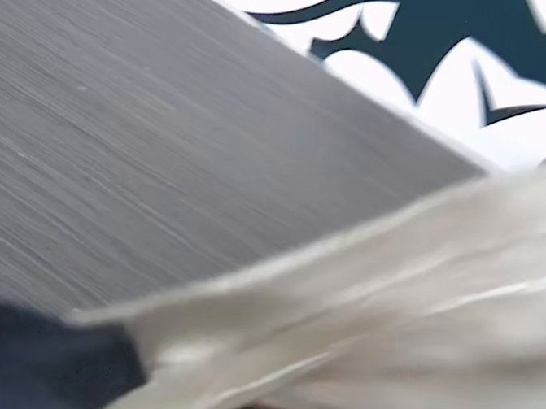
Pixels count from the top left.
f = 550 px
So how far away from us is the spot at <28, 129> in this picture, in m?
0.417
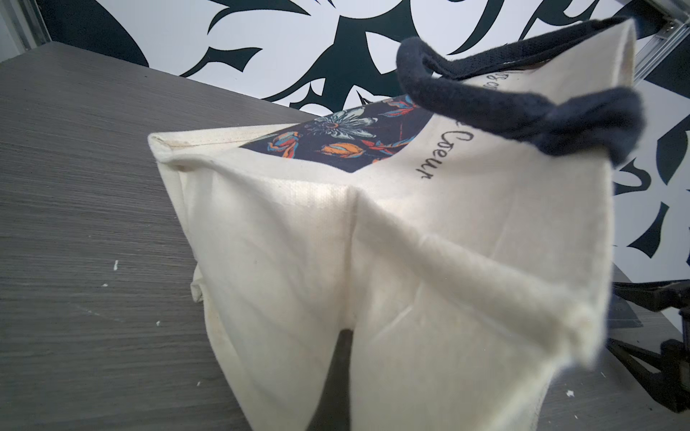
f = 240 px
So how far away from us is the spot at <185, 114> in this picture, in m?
0.387
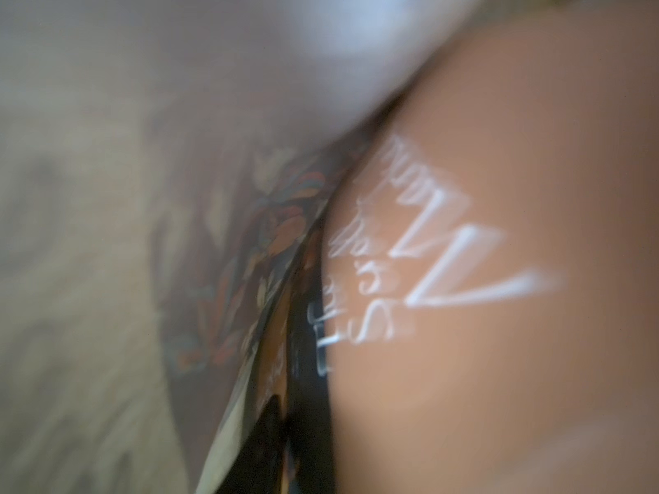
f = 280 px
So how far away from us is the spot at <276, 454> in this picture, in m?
0.075
